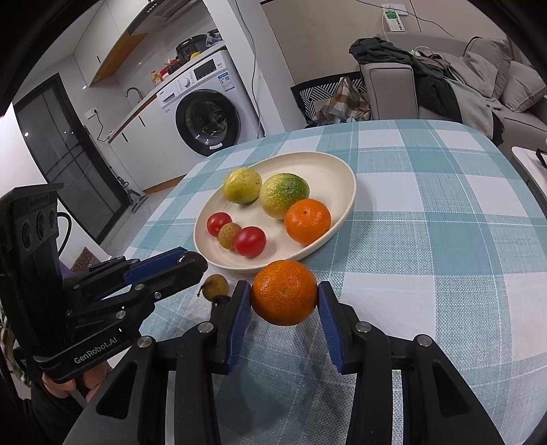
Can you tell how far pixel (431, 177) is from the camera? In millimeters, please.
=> around 201 mm
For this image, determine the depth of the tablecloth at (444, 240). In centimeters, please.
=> around 14.8 cm
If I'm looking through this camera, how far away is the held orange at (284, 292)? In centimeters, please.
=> around 11.1 cm
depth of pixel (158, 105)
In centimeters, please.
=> around 110.9 cm
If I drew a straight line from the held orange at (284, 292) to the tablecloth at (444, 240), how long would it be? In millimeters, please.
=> around 151 mm
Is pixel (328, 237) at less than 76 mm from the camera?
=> no
